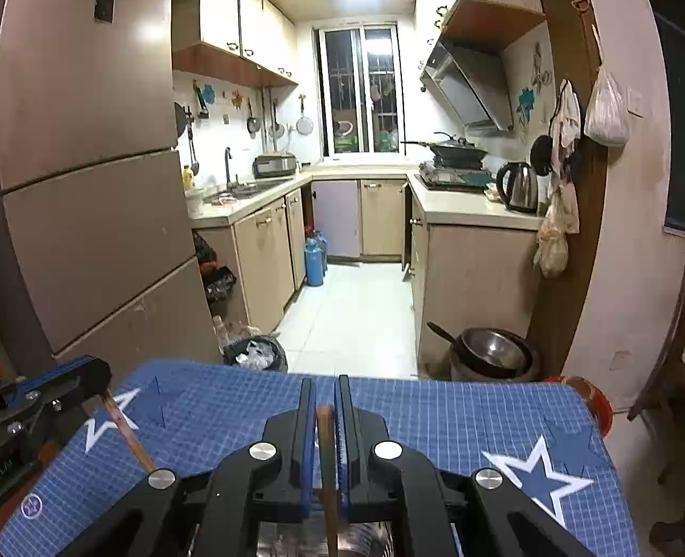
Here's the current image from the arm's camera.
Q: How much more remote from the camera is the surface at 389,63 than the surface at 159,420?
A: 224.4cm
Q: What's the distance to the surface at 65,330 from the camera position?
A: 50.4cm
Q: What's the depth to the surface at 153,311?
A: 77.5cm
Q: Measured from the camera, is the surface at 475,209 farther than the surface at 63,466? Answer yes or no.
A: Yes
